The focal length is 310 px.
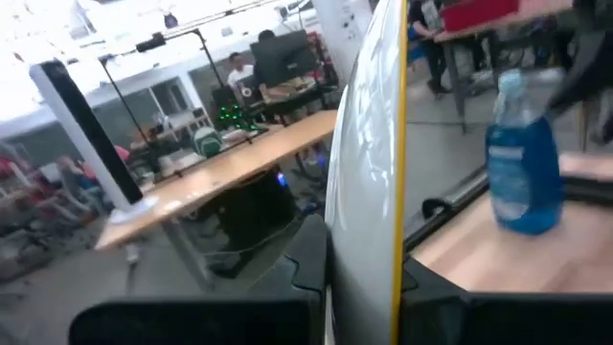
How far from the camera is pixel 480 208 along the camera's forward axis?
664 millimetres

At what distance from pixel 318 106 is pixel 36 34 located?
10.847 feet

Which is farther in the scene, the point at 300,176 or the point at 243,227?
the point at 300,176

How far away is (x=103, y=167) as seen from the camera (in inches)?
69.54

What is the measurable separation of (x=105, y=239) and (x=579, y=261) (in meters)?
1.884

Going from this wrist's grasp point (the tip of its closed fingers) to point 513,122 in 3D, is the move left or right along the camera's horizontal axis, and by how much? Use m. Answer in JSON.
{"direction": "right", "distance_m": 0.319}

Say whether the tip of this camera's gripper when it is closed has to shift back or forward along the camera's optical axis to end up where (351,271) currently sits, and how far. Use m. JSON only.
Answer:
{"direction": "back", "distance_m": 0.035}

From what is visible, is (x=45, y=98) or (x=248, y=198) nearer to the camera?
(x=45, y=98)

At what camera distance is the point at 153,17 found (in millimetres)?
3904

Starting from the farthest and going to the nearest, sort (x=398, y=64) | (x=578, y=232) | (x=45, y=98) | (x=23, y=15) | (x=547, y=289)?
(x=23, y=15) > (x=45, y=98) > (x=578, y=232) > (x=547, y=289) > (x=398, y=64)

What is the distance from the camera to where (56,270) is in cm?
373.4

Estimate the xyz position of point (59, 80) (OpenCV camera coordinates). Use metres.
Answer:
(-1.321, -0.501, 1.625)

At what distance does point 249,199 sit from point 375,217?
2.478m

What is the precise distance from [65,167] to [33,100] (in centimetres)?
88.8

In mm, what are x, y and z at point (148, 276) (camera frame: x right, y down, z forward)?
(-1456, 917, 2797)

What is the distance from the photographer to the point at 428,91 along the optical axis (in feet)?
16.328

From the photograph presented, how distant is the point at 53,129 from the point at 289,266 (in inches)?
201.57

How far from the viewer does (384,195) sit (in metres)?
0.066

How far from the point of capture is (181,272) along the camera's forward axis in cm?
265.8

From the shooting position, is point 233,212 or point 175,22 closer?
point 233,212

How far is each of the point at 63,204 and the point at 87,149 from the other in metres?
3.255

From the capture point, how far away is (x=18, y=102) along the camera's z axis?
3741mm

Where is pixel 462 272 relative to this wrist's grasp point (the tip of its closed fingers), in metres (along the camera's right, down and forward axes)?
(0.251, 0.147, 0.417)

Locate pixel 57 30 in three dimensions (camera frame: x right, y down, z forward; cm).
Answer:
(-288.9, -167.0, 352.8)

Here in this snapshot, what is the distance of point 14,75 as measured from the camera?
143.74 inches

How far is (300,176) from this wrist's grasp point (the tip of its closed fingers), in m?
3.401

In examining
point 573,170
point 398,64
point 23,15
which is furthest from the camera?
point 23,15
